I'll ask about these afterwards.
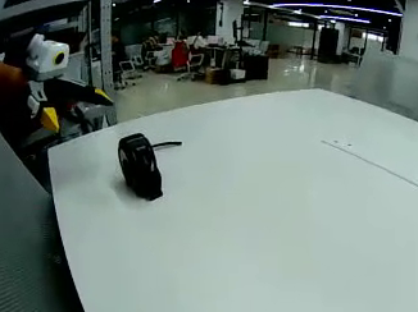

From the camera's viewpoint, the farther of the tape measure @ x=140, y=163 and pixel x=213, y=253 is the tape measure @ x=140, y=163.
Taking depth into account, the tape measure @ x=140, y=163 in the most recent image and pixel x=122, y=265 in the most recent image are 160 mm apart.
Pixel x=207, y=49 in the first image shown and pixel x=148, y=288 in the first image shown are 5081 mm apart.
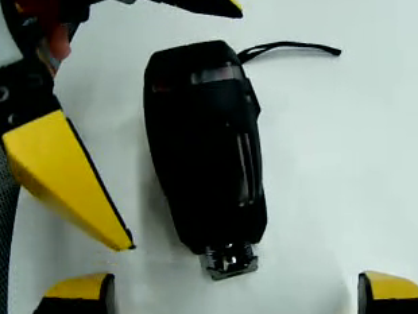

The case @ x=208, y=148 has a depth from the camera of 109 mm.
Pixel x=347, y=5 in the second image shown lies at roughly 307 mm from the camera.
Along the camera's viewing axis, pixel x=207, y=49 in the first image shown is 4863 mm out.
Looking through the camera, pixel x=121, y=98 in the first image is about 4088 mm away.
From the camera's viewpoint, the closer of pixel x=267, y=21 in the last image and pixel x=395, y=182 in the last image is pixel x=395, y=182 in the last image.
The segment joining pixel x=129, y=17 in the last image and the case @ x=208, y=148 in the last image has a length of 312 mm.
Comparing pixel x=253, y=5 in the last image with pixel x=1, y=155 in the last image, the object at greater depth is pixel x=253, y=5 in the last image.
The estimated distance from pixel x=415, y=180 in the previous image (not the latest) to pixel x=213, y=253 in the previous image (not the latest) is 454 mm.
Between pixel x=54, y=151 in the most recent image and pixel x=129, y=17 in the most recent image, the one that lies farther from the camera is pixel x=129, y=17 in the most recent image.
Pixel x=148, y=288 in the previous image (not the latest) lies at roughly 265 mm from the camera.
